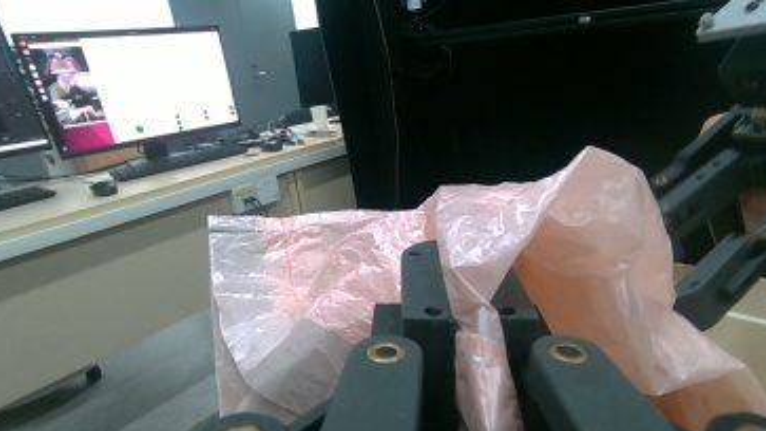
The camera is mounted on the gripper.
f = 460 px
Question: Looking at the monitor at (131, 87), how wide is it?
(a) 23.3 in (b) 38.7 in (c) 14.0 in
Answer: c

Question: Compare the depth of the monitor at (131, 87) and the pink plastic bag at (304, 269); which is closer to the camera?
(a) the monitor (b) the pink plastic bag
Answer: b

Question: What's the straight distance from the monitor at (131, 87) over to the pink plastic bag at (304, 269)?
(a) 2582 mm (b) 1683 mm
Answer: b

